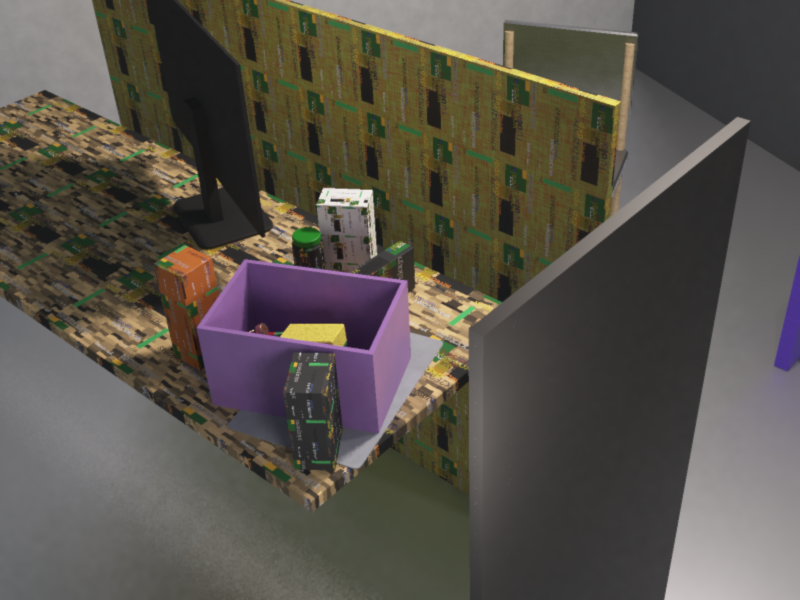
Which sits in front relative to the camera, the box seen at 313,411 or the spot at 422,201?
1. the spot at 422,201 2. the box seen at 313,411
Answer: 2
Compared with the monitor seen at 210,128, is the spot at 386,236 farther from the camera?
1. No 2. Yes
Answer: 2
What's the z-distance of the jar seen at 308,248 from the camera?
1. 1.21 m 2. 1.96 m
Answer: 2
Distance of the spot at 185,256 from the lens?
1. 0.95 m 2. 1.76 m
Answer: 2
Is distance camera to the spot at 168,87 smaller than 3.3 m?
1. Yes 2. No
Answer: 1
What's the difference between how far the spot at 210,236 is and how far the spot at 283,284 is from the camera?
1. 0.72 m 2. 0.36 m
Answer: 2
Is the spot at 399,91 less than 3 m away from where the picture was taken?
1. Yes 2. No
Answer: 1
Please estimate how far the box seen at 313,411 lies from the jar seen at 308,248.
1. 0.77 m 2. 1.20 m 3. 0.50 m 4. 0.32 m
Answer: 3
